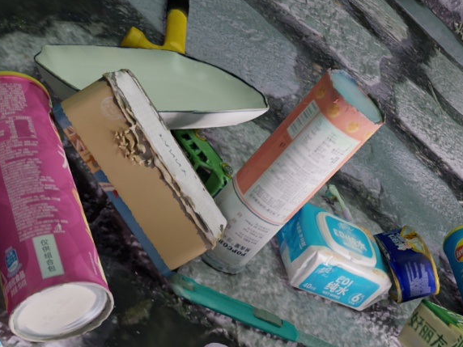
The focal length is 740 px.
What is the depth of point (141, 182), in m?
0.608
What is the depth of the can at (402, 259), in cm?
89.2
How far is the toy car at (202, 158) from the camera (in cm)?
78.1
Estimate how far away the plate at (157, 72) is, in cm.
78.2
